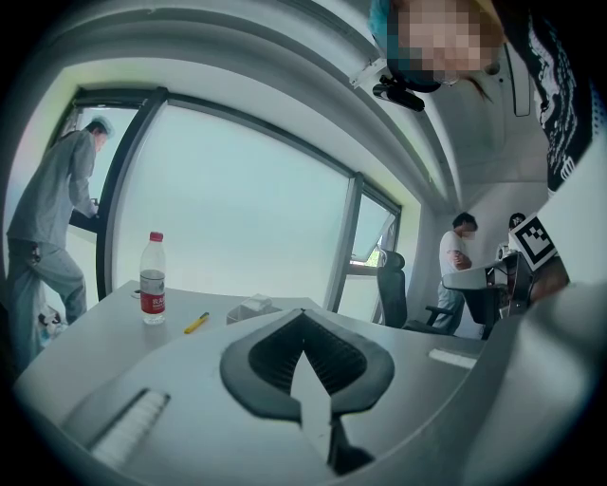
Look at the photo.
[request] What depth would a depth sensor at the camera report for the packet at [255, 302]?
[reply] 33.9 centimetres.
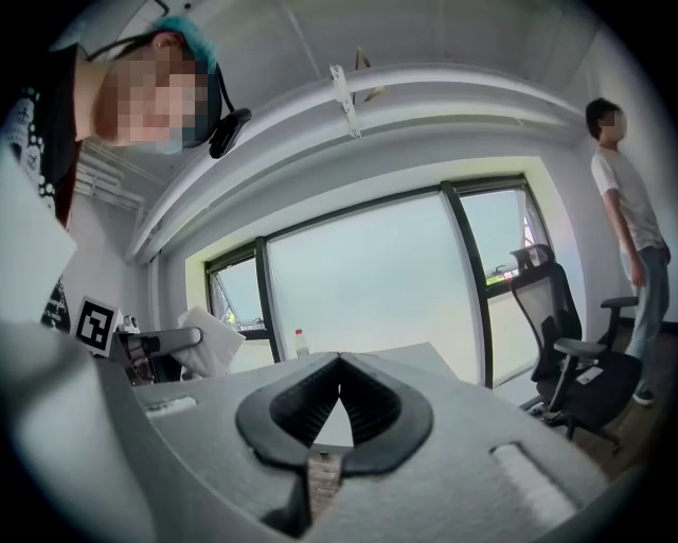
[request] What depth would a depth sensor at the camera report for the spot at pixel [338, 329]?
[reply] 122.9 centimetres.
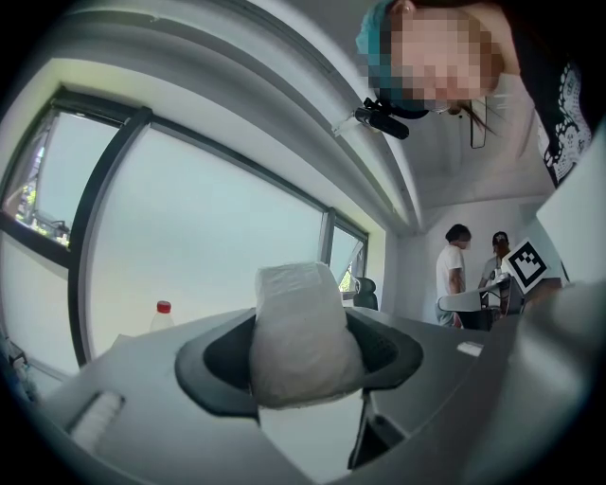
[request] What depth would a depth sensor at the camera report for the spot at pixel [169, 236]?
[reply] 60.1 centimetres.
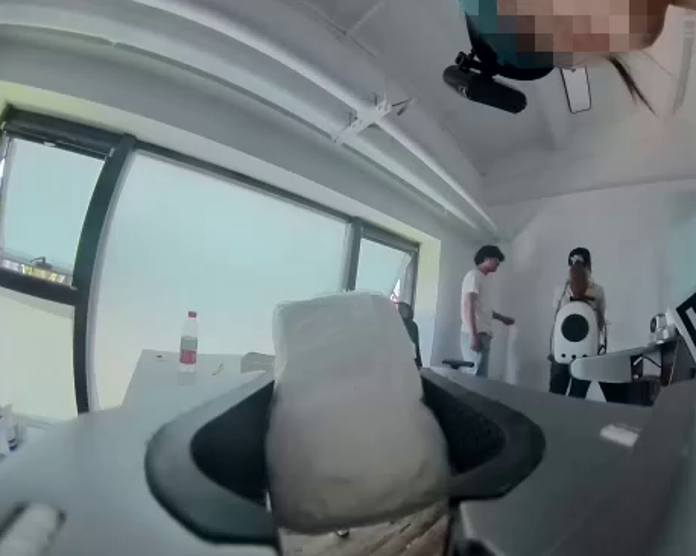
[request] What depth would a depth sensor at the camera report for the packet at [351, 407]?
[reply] 7.7 centimetres.
